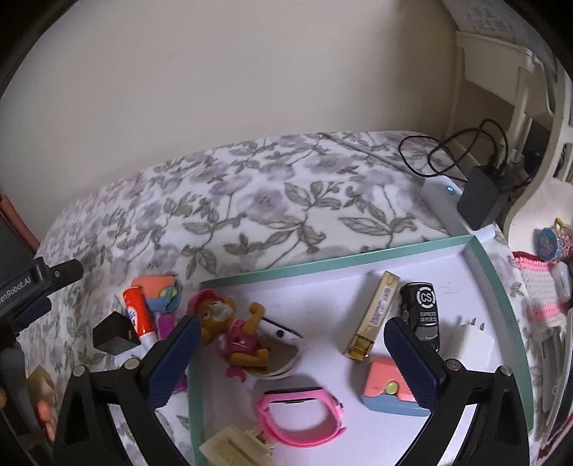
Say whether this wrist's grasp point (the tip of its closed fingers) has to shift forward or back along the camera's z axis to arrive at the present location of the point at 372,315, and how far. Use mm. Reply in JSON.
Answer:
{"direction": "forward", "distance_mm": 28}

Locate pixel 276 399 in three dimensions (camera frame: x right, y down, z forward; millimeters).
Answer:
(-10, 105, 132)

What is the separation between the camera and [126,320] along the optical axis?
18.1 centimetres

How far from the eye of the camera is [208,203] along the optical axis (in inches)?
11.91

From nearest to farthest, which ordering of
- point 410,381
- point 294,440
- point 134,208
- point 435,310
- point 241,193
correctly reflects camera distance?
point 410,381
point 294,440
point 435,310
point 241,193
point 134,208

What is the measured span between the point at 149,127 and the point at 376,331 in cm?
57.8

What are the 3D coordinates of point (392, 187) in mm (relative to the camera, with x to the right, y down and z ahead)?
(140, -89, 270)

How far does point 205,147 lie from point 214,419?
0.488 metres

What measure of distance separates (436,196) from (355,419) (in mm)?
257

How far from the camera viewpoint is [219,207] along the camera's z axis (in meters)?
0.293

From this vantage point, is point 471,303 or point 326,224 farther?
point 326,224

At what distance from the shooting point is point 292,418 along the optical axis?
0.136m

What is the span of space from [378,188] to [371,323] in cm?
18.9

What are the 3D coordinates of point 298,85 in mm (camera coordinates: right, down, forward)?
(16, -323, 337)

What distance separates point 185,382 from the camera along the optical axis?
158mm

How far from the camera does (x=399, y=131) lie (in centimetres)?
37.5

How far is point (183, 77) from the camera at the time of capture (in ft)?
1.001

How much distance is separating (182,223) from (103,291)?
0.549ft

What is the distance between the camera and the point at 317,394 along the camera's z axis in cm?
13.0

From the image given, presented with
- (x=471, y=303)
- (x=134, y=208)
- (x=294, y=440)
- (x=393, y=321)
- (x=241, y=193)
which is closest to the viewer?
(x=393, y=321)

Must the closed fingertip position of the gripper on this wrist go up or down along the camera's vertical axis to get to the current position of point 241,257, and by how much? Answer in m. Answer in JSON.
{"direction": "up", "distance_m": 0.032}

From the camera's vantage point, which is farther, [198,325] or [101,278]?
[101,278]

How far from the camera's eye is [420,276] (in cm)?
19.0

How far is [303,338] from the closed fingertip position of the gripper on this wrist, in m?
0.059

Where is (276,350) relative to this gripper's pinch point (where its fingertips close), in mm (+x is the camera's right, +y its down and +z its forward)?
(-11, 34, 19)

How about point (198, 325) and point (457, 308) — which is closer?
point (198, 325)

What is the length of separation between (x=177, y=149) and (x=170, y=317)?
403mm
